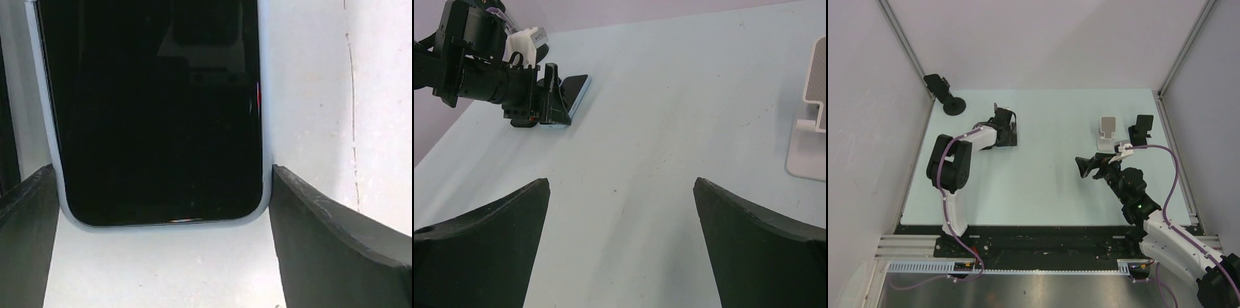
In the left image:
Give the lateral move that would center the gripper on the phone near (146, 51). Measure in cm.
left 0.6 cm
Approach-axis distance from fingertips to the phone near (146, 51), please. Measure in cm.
about 1.8 cm
